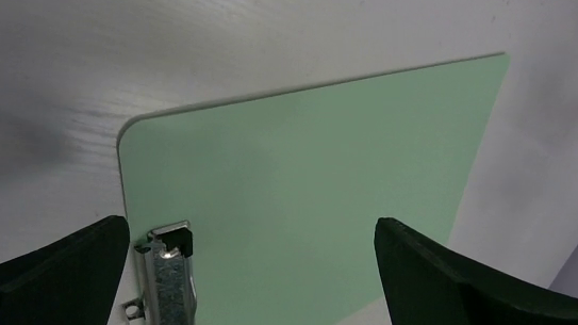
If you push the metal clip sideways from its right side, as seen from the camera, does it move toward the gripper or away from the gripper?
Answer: away from the gripper
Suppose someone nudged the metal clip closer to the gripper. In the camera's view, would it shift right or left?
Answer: right
